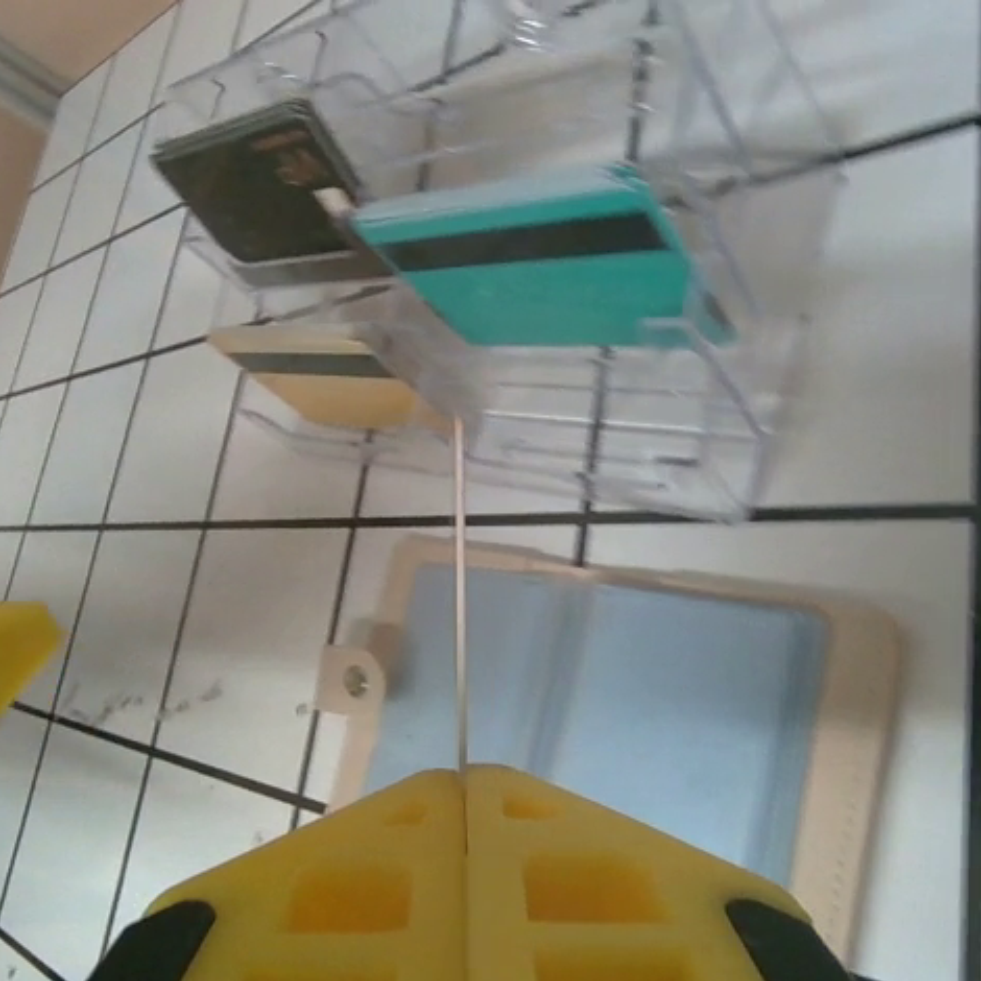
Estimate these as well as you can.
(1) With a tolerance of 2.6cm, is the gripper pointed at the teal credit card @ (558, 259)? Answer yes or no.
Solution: no
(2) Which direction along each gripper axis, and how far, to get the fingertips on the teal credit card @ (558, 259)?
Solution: 2.3cm right, then 3.8cm up, then 13.2cm forward
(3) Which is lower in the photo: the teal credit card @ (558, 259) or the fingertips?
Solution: the fingertips
